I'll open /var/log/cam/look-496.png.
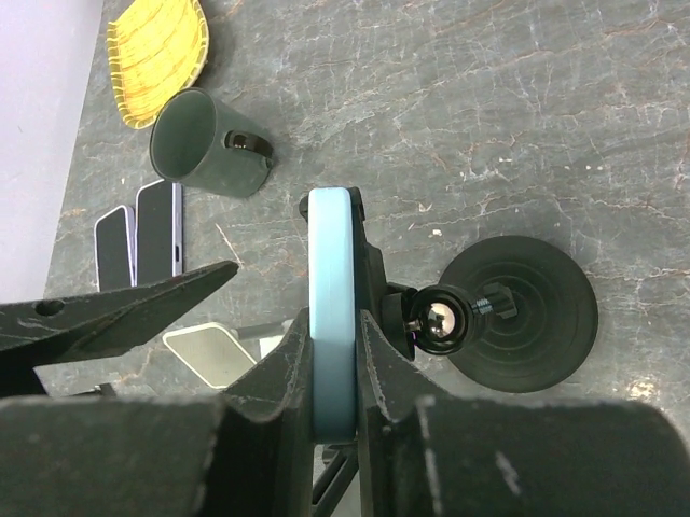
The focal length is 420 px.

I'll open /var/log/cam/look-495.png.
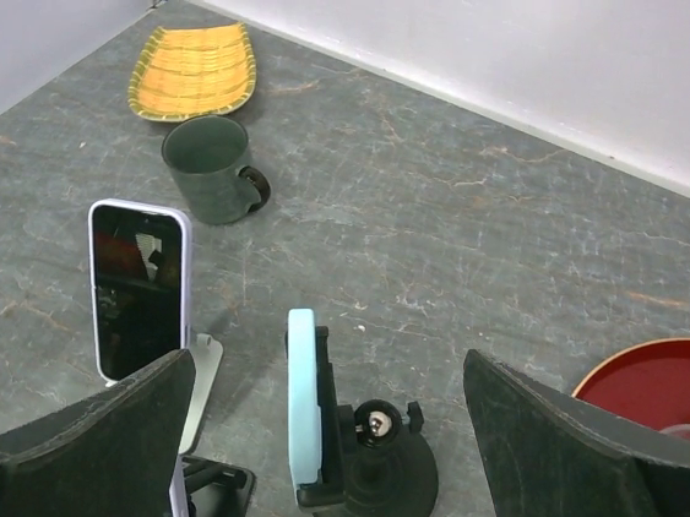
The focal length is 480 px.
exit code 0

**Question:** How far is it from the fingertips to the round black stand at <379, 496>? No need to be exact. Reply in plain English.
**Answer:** Straight-line range from the fingertips to the round black stand at <379, 496>: 11 inches.

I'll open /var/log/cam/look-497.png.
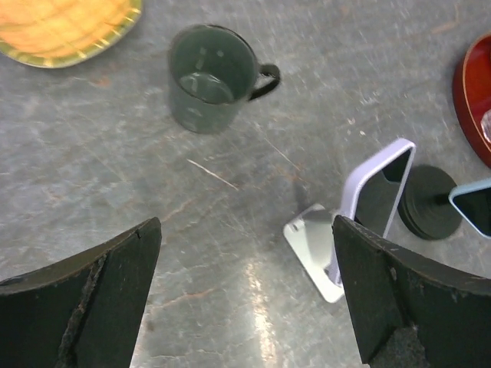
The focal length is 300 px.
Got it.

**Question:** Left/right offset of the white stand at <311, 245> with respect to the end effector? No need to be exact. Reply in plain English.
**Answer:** The arm's lateral step to align the jaws with the white stand at <311, 245> is 3 inches to the right.

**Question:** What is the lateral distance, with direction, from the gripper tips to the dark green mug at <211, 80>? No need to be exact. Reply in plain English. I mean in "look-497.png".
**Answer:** The arm's lateral step to align the jaws with the dark green mug at <211, 80> is 2 inches to the left.

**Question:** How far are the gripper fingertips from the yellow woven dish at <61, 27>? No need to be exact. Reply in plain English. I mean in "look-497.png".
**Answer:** The gap from the gripper tips to the yellow woven dish at <61, 27> is around 14 inches.

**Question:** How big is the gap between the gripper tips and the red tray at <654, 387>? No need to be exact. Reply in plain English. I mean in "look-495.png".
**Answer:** The distance from the fingertips to the red tray at <654, 387> is 16 inches.

